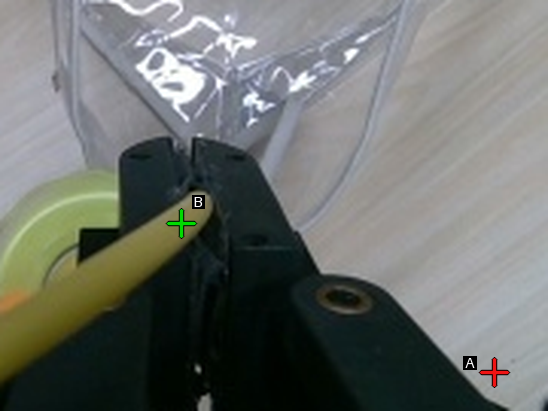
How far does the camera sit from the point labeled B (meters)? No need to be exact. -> 0.09 metres from the camera.
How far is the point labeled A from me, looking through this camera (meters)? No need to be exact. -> Depth: 0.41 metres.
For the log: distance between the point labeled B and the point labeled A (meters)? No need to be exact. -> They're about 0.36 metres apart.
